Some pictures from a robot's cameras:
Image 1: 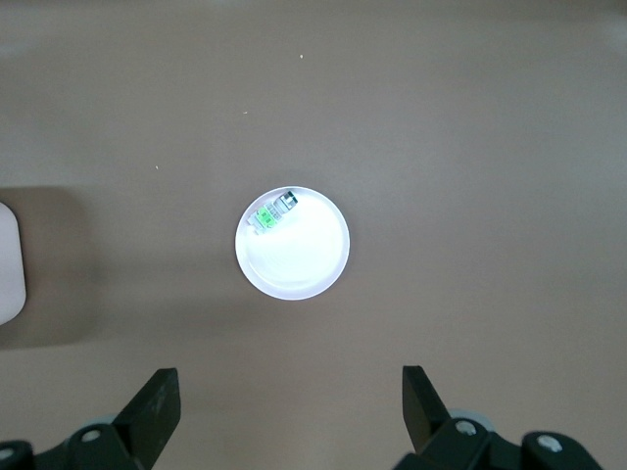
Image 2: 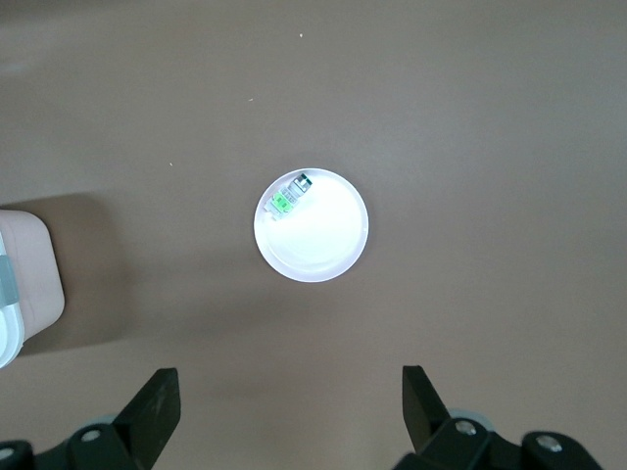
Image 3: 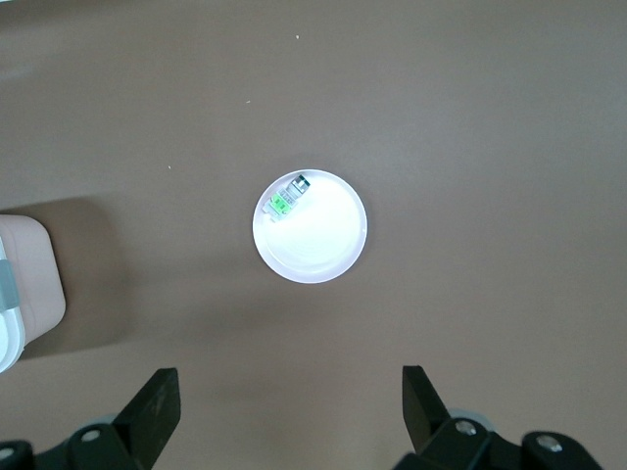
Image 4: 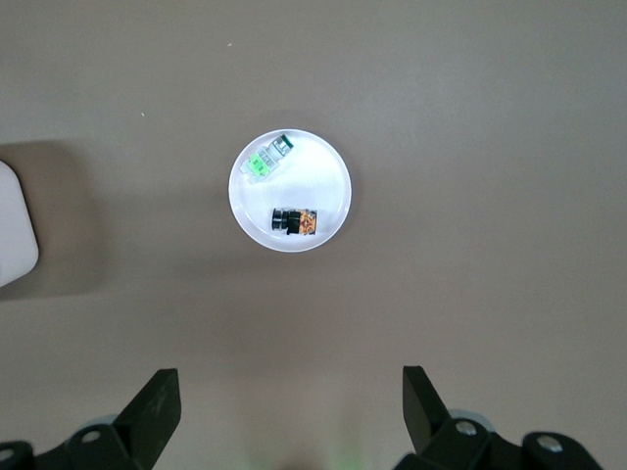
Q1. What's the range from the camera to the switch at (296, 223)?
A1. 56.6 centimeters

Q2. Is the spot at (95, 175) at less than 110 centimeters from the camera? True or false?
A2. true

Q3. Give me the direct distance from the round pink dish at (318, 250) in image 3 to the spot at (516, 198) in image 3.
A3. 33.9 centimeters

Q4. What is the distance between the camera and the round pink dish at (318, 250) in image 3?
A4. 63.0 centimeters

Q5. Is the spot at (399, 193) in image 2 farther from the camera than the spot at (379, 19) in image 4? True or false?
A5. true

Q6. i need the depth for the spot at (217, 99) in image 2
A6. 60.8 centimeters

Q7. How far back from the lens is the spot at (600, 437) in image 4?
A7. 65.7 centimeters

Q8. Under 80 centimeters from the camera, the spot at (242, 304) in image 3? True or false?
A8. true

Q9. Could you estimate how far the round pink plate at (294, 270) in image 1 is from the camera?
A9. 63.0 centimeters

